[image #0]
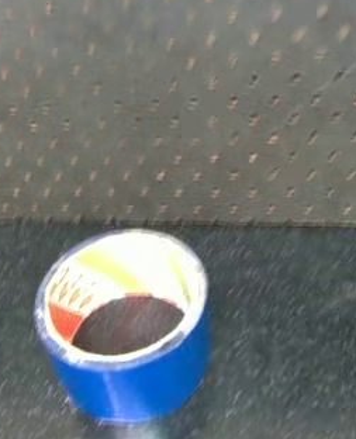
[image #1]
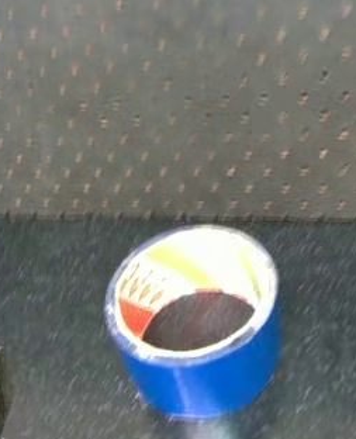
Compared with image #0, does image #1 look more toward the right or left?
left

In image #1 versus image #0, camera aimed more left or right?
left

